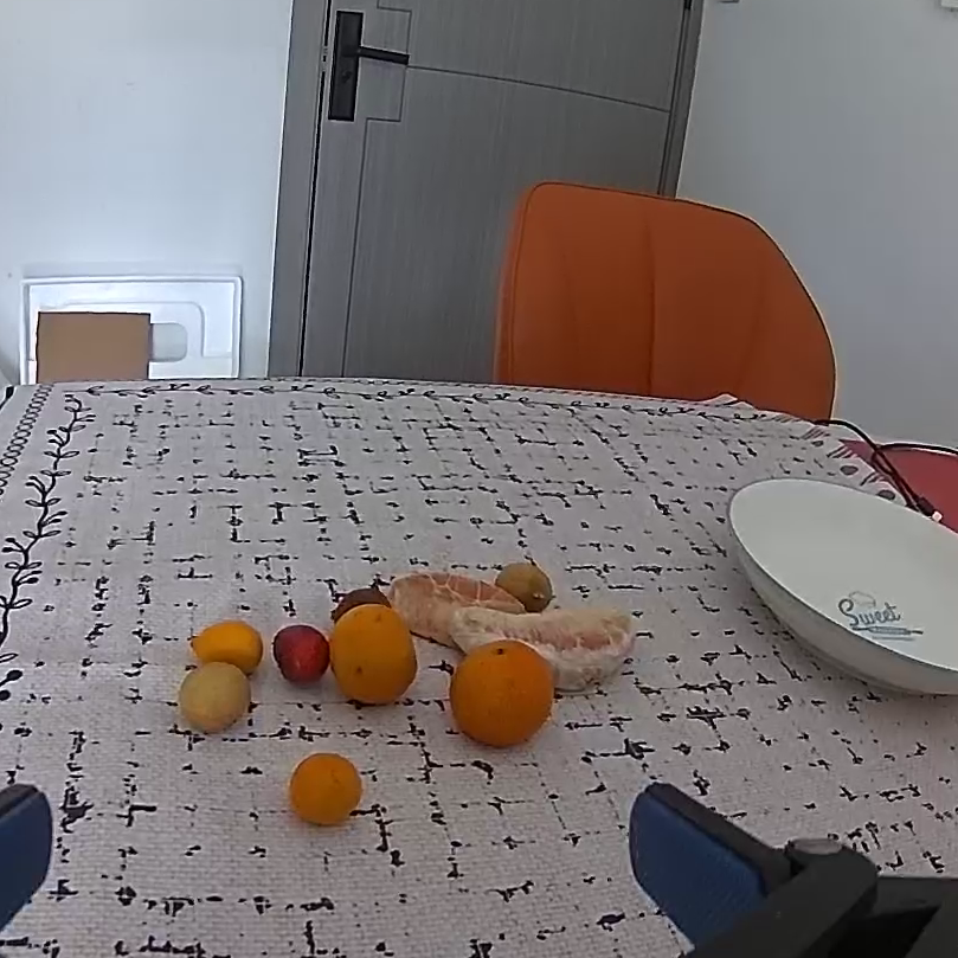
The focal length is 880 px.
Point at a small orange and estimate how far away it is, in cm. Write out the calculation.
Position in the image: (502, 682)
Edge pixels: (502, 641), (502, 747)
Size in the image = 747 - 641 = 106 px
True size ≈ 4.1 cm
Distance = focal length · true size / size in the image = 880 · 4.1 / 106 = 34.0 cm
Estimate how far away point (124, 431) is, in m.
0.569
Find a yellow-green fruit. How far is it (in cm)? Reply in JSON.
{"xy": [212, 699], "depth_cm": 32.8}
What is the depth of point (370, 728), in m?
0.345
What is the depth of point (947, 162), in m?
0.973
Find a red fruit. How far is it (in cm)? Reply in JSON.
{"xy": [297, 644], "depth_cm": 35.5}
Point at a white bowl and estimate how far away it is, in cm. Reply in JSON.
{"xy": [870, 580], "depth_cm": 47.4}
